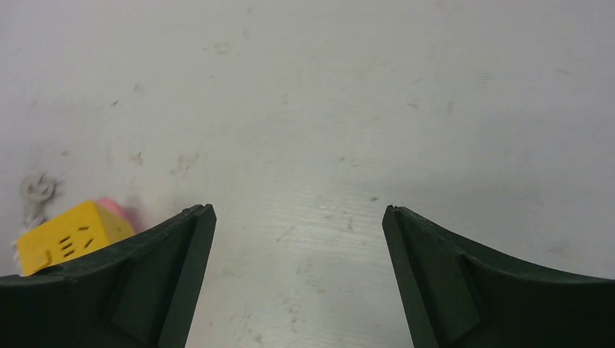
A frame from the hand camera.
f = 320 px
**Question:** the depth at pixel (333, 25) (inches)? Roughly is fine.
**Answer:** 13 in.

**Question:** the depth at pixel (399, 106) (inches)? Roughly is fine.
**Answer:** 11 in.

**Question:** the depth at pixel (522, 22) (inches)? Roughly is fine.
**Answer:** 10 in.

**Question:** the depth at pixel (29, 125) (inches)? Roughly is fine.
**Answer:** 17 in.

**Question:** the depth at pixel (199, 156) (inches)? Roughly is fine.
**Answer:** 13 in.

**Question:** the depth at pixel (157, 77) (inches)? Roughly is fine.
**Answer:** 15 in.

